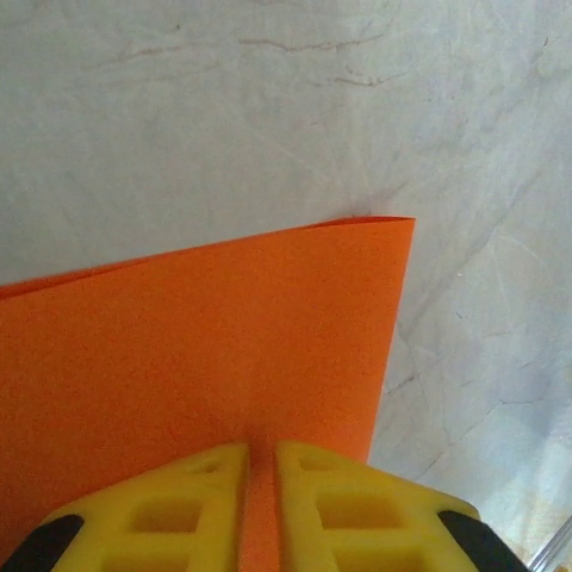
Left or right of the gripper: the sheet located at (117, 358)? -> left
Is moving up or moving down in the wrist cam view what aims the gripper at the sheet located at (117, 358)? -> up
